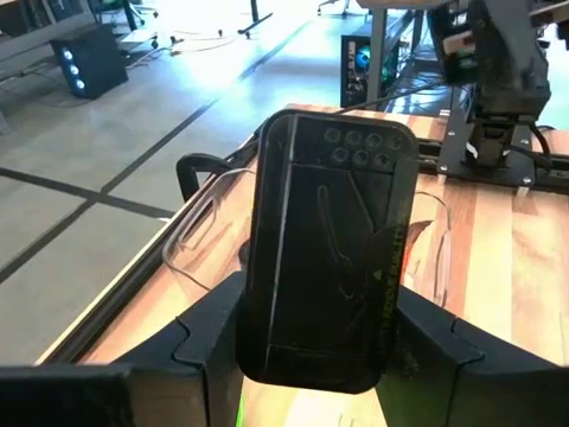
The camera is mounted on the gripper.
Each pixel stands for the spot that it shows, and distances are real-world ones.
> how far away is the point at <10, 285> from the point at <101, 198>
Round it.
0.6m.
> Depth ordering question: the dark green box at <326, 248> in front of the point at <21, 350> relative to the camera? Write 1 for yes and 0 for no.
1
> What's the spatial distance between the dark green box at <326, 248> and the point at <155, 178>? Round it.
2.3m.
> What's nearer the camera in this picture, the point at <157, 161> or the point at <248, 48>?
The point at <157, 161>.
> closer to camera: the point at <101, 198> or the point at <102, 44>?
The point at <101, 198>.
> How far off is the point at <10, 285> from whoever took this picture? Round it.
1.7m.
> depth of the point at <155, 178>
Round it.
2.2m.
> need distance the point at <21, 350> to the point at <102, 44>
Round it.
2.7m.
